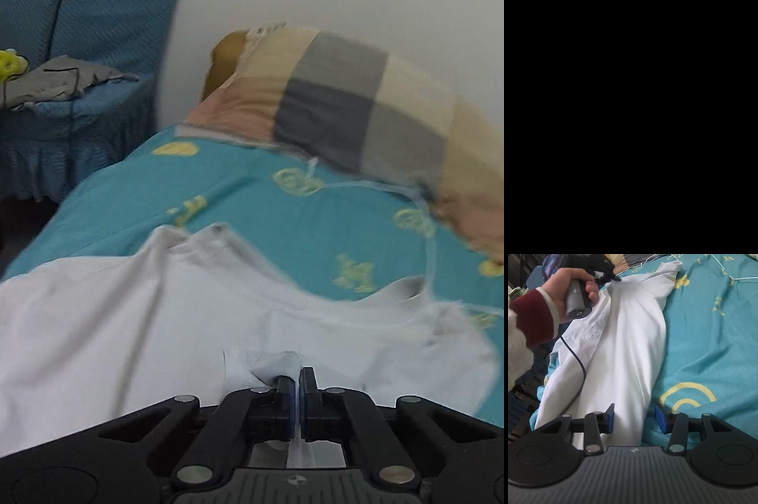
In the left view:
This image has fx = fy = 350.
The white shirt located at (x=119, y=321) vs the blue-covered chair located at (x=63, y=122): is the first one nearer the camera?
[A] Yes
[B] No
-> A
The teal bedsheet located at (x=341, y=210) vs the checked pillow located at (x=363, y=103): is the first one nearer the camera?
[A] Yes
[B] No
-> A
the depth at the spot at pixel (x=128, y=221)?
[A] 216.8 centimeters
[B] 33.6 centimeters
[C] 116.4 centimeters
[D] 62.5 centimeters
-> B
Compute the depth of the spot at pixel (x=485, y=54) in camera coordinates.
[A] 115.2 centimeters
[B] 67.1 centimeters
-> B
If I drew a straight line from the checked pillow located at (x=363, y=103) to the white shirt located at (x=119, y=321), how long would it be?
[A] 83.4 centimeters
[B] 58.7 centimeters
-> B
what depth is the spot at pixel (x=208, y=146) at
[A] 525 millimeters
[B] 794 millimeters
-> A
